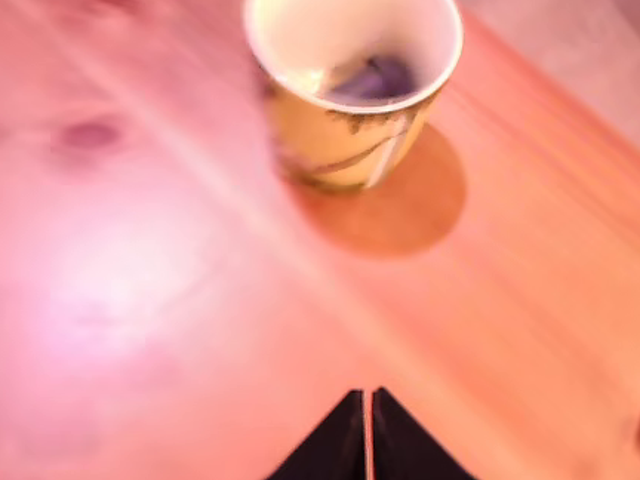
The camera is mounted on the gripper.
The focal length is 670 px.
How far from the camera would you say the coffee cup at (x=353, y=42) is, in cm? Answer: roughly 31.6 cm
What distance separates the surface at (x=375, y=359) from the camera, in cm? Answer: roughly 29.8 cm
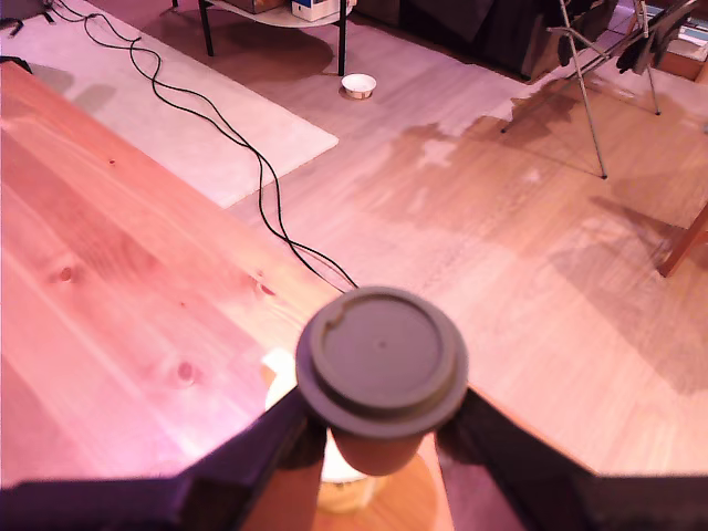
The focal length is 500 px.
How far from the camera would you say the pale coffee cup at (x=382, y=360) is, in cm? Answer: roughly 9.8 cm
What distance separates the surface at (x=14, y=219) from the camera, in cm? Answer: roughly 48.5 cm
